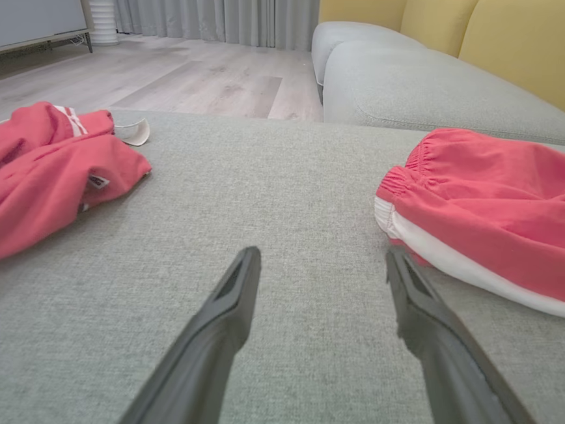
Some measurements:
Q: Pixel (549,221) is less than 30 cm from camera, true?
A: Yes
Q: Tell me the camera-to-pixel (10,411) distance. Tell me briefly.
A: Roughly 13.2 cm.
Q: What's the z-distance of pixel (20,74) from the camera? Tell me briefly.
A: I'd estimate 197.3 cm.
